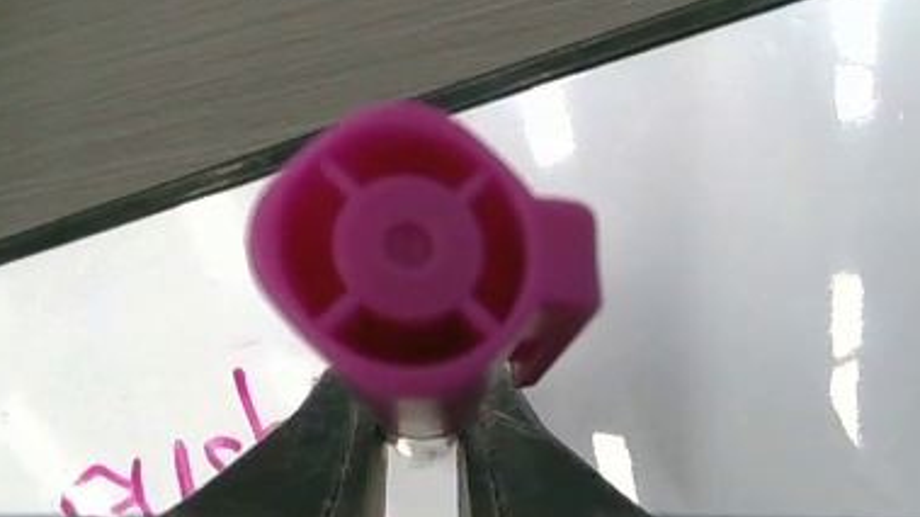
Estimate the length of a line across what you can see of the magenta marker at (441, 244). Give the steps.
Physical span ≈ 1.6 cm
Edges: (324, 353), (515, 177)
Span in pixels = √((515 - 324)² + (353 - 177)²) = 260 px
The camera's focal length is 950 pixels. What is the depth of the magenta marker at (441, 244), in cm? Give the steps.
Depth = focal length · physical span / span in pixels = 950 · 1.6 / 260 = 5.8 cm
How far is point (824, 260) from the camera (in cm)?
17.0
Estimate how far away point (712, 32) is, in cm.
16.8
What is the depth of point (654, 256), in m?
0.178
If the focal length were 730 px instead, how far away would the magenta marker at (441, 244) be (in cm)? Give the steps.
Depth = focal length · physical span / span in pixels = 730 · 1.6 / 260 = 4.5 cm
